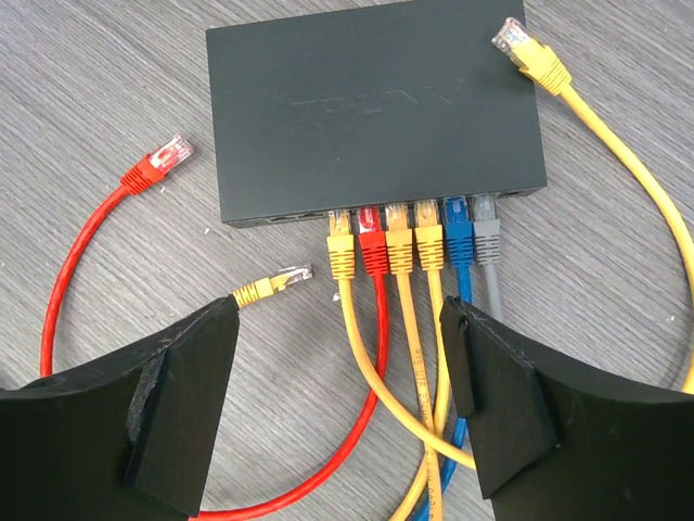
lateral move to align with the yellow plug at (536,60) - Right by 9 cm.
tool tip to the dark-grey switch box at (382,103) - 11 cm.
